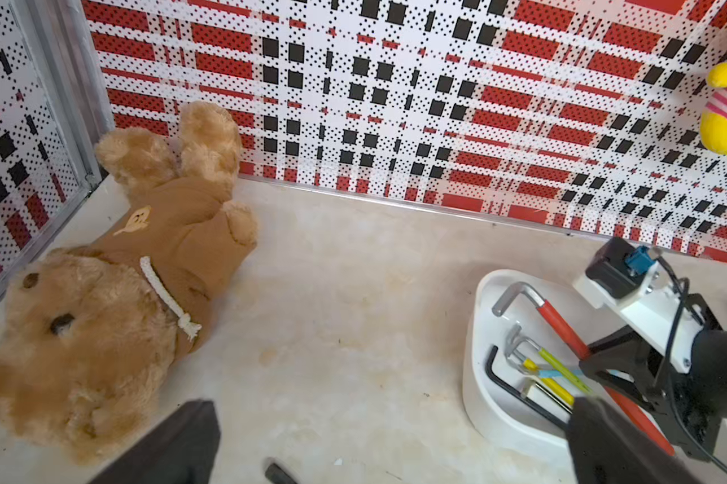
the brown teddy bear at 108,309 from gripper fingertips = 268 mm
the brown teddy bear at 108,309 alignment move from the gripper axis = left by 201 mm, down by 98 mm
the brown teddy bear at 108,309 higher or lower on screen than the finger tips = higher
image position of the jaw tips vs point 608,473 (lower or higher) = higher
